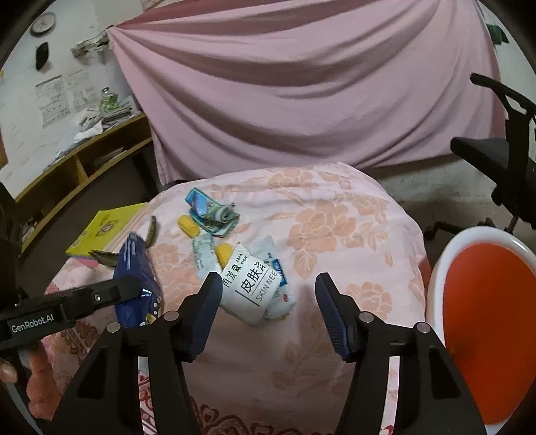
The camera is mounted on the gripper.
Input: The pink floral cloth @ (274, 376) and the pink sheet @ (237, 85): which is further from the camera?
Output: The pink sheet is farther.
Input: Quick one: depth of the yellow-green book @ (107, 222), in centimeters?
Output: Looks like 31.8 cm.
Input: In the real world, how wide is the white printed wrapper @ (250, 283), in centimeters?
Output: I'd put it at 3.4 cm.
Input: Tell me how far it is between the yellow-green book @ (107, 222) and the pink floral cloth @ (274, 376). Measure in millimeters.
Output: I get 399 mm.
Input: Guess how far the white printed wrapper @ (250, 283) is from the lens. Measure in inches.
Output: Roughly 4.8 in.
